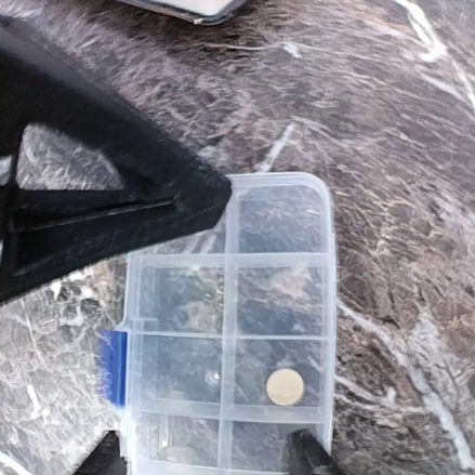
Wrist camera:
With respect to the fingers, the pill @ (285, 384) is located on the right.
The gripper's remaining advance to be level with the pill @ (285, 384) is three centimetres.
